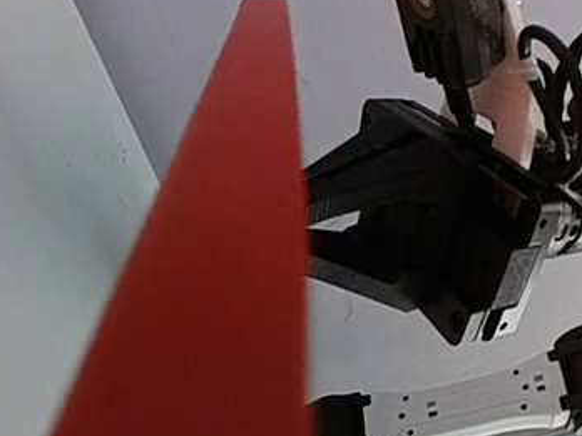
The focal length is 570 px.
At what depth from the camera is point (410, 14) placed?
20.3 centimetres

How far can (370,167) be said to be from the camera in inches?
8.01

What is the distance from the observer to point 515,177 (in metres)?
0.202

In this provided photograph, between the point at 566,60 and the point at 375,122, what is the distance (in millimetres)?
81

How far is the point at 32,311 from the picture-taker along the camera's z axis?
36.0 cm

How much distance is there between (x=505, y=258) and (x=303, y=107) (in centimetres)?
44.1

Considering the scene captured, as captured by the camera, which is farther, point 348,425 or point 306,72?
point 306,72

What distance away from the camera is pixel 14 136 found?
39.7 centimetres

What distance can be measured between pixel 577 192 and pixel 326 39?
0.399 metres

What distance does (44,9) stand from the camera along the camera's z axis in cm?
48.9

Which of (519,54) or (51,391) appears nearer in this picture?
(519,54)

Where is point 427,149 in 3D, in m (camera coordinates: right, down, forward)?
(0.050, -0.025, 0.205)

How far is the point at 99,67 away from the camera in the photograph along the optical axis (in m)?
0.561

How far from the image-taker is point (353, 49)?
0.584 metres

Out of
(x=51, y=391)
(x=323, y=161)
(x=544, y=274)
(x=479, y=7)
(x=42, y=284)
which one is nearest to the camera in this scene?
(x=479, y=7)

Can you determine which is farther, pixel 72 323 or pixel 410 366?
pixel 410 366

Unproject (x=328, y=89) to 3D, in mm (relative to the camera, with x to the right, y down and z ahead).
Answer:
(43, -137, 603)

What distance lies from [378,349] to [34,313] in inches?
19.09

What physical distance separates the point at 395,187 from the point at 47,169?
32.5 cm

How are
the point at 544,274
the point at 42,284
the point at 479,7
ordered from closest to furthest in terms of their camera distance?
the point at 479,7
the point at 42,284
the point at 544,274

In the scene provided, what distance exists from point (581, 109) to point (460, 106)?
5.2 cm

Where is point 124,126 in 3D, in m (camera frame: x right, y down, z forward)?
(-0.173, -0.099, 0.579)

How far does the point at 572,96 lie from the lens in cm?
20.5
